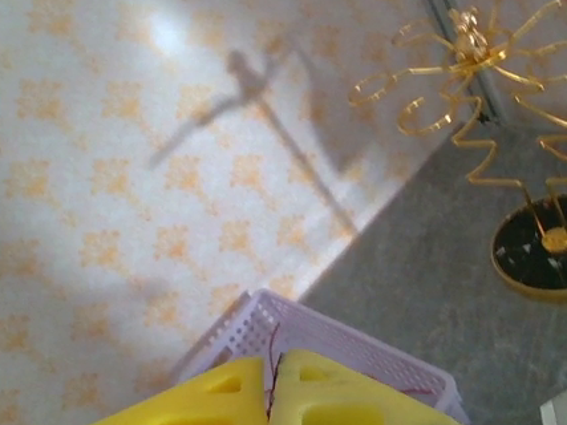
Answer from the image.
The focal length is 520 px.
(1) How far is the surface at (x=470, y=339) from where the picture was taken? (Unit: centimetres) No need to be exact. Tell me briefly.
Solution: The camera depth at the surface at (x=470, y=339) is 62 centimeters.
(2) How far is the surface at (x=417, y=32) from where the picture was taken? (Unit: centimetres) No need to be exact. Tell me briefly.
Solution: The camera depth at the surface at (x=417, y=32) is 84 centimeters.
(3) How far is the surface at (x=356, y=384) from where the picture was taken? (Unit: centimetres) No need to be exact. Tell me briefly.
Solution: The camera depth at the surface at (x=356, y=384) is 8 centimeters.
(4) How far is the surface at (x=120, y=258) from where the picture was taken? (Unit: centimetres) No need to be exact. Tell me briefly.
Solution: The camera depth at the surface at (x=120, y=258) is 67 centimeters.
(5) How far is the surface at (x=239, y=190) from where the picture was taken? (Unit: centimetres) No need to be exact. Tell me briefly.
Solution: The camera depth at the surface at (x=239, y=190) is 74 centimeters.
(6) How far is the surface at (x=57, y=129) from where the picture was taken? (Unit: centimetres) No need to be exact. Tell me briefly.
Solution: The camera depth at the surface at (x=57, y=129) is 59 centimeters.
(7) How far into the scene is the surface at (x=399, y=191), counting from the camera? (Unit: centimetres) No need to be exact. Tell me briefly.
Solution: The depth of the surface at (x=399, y=191) is 88 centimeters.
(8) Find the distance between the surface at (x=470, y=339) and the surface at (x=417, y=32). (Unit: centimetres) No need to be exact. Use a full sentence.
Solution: The estimated distance from the surface at (x=417, y=32) to the surface at (x=470, y=339) is 49 centimeters.
